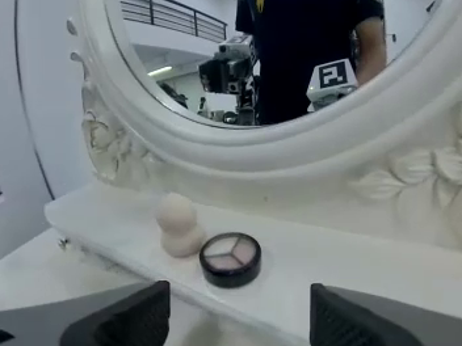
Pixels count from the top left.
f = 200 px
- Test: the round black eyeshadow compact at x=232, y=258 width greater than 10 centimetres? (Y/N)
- N
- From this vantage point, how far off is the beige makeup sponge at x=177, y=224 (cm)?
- Approx. 16.5 centimetres
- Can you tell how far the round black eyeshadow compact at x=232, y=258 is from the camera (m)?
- Approx. 0.150 metres
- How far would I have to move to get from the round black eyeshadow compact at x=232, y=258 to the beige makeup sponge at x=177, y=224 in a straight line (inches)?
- Approx. 2.2 inches
